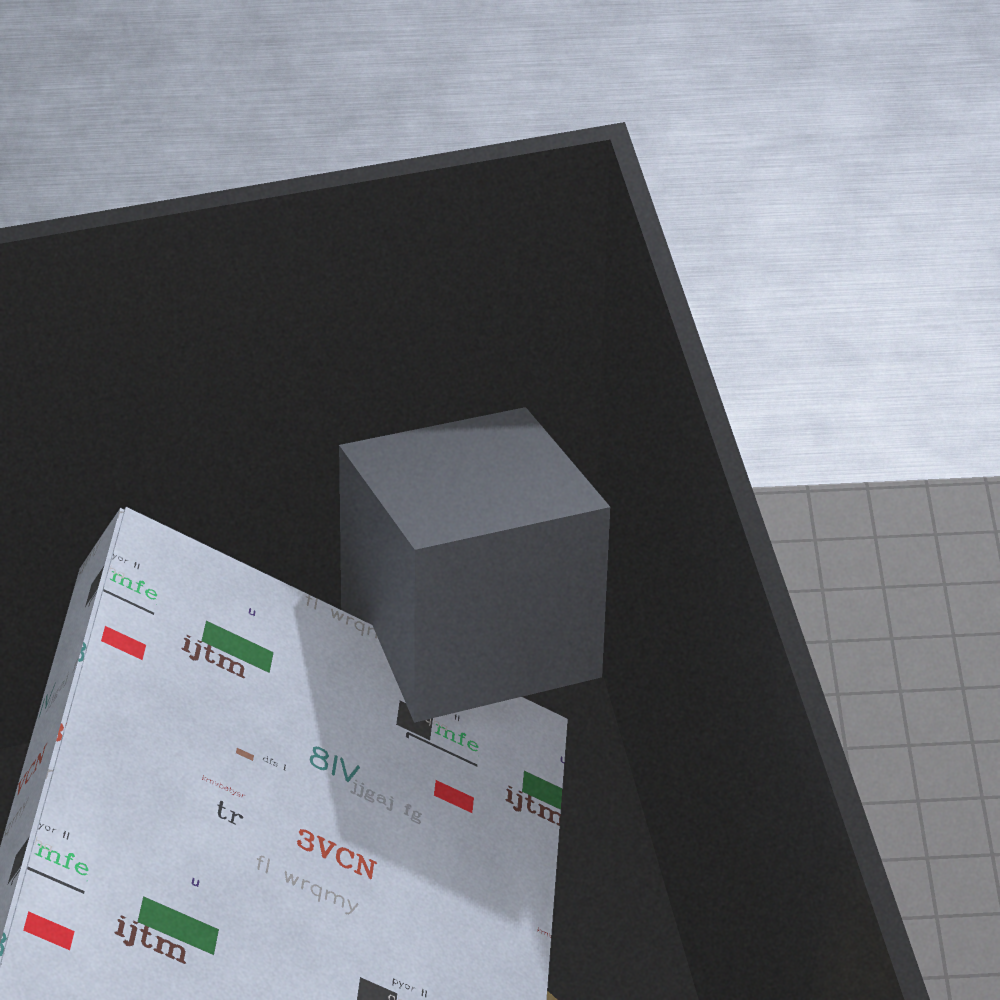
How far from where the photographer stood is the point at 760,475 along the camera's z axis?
167.2cm

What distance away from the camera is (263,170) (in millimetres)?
1819

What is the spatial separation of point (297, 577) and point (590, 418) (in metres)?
0.097

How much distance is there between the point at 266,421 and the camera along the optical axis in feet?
2.396

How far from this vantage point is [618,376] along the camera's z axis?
2.367ft

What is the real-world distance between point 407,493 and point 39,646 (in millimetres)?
193

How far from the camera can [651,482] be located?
0.703 meters

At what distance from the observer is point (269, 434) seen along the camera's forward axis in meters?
0.735

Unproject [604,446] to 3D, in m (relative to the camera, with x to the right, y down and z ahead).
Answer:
(0.028, -0.015, 0.762)

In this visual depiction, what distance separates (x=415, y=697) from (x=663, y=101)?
49.67 inches

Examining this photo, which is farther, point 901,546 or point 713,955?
point 901,546

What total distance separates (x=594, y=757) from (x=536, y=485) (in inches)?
7.93

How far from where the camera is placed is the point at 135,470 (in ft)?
2.409

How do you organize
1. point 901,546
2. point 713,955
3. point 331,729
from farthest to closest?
point 901,546 → point 713,955 → point 331,729

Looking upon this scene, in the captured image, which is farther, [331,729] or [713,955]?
[713,955]

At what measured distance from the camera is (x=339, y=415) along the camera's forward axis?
2.412ft

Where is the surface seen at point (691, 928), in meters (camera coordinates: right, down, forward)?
(0.053, 0.118, 0.767)
